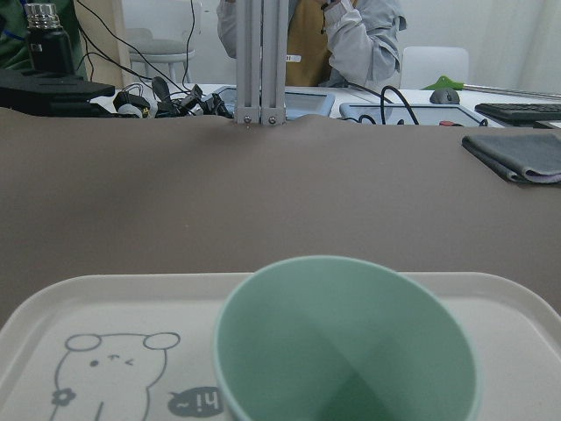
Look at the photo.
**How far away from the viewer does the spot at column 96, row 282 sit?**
9.7 in or so.

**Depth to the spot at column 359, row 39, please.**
It's roughly 44.8 in from the lens.

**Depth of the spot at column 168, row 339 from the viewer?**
Its depth is about 8.8 in.

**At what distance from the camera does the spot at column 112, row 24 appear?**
Somewhere near 40.9 in.

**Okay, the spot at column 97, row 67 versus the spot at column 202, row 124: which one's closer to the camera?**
The spot at column 202, row 124.

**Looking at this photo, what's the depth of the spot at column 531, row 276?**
11.5 in from the camera.

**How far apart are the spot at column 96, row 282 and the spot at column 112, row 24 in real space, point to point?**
Estimated: 39.4 in.

